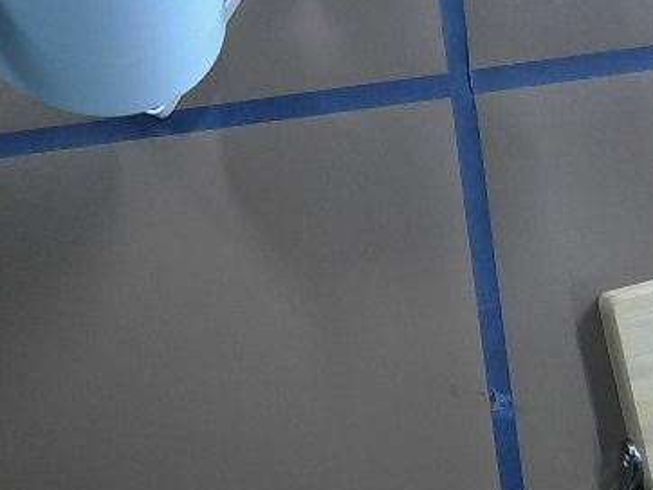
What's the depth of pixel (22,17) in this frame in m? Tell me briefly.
It's roughly 0.224 m from the lens.
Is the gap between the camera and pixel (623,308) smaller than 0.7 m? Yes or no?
yes
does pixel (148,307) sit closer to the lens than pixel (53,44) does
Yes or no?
no
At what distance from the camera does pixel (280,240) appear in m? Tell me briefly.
I'd say 0.344 m.
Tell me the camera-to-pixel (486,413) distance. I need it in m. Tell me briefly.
About 0.343 m.
